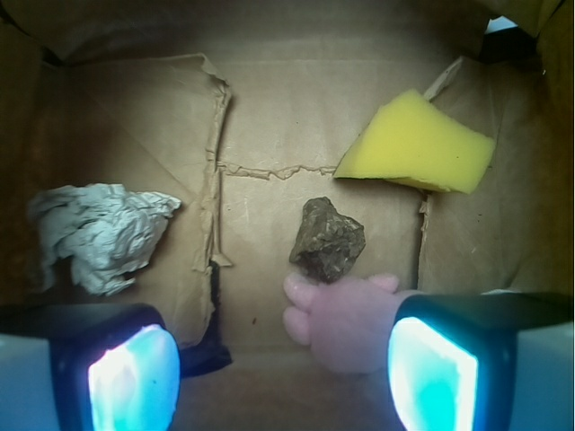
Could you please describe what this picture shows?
A gripper with two glowing fingertips is looking down into a worn cardboard box that holds several small objects of different colours and textures.
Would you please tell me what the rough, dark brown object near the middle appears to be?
A rock
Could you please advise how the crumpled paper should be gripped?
Gently, to avoid crushing it
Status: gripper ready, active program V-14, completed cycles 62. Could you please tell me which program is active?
The active program is V-14.
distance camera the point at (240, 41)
Around 15.5 centimetres.
